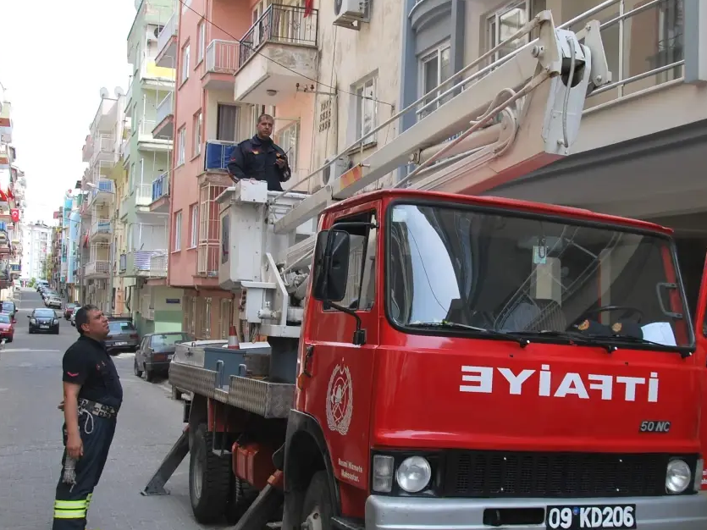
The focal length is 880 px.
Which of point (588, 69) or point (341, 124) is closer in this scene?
point (588, 69)

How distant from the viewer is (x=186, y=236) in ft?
106

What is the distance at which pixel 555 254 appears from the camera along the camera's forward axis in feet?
16.0

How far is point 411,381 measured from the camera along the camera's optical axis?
4249 mm

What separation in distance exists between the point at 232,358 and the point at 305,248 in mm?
1083

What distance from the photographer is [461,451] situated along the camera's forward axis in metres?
4.31

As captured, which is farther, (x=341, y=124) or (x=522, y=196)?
(x=341, y=124)

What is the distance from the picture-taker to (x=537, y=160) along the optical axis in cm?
483

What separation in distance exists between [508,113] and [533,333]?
134 centimetres

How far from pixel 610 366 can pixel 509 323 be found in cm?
59

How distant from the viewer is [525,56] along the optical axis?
4877 mm

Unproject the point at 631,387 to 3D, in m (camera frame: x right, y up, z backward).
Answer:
(1.47, -0.65, -4.60)

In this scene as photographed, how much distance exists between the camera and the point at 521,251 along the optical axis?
4801 millimetres

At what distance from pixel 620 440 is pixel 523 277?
1.00 metres

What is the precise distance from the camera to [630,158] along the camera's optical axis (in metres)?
8.37

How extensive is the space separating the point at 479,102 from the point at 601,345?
1699mm

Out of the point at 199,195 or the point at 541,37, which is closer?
the point at 541,37

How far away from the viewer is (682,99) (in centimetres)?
756

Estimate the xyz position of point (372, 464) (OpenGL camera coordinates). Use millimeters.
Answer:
(91, -968, -4289)

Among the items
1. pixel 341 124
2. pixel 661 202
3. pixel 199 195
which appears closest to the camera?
pixel 661 202

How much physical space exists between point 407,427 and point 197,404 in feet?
14.8

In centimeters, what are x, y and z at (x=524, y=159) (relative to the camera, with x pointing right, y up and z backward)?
(96, 59, -489)

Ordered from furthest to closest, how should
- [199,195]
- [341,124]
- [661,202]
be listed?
[199,195] > [341,124] > [661,202]
